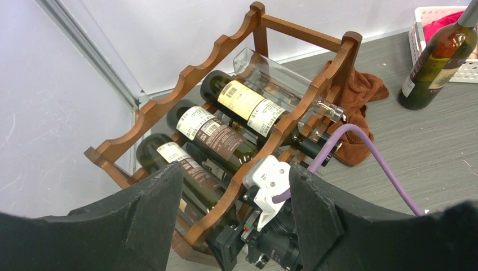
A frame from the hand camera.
Input: tcp to the wine bottle near [160, 152] along the approach axis, how far
Output: 171 mm along the approach axis.
Input: Camera distance of the wine rack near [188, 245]?
Output: The wine rack sits about 280 mm away.
Input: Work out how far left or right the wine bottle near [160, 152] is from the claw.
Output: My estimate is 135 mm to the left.
Input: Operator question: is the wine rack on the right of the gripper? Return a boolean.
Output: False
